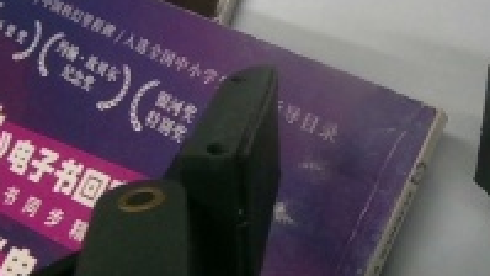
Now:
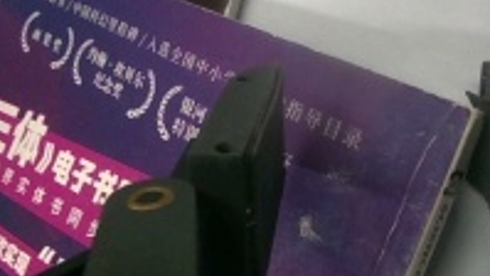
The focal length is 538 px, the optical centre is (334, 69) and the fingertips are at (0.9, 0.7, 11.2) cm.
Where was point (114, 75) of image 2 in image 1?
[85, 68]
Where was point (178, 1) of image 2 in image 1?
[162, 3]
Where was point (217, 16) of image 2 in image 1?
[201, 18]
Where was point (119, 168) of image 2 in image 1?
[85, 158]
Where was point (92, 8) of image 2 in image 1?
[64, 3]
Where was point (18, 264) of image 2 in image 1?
out of view
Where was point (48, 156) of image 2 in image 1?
[3, 146]
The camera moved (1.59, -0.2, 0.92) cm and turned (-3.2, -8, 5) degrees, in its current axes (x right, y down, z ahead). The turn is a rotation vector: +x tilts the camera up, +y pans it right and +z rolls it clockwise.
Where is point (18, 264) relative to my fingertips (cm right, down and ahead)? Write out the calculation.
Same point in image 1: out of view, so can't triangulate
Depth by eye ~ 15.3 cm
Right of the camera = (x - centre x) * depth / focal length = (18 - 334) * 15.3 / 538 = -9.0 cm
Down from the camera = (y - centre y) * depth / focal length = (264 - 69) * 15.3 / 538 = 5.5 cm
Offset = (right, down, depth) - fingertips = (-9.0, 5.5, 15.3) - (0.9, 0.7, 11.2) = (-9.9, 4.8, 4.1) cm
Between the fingers? no
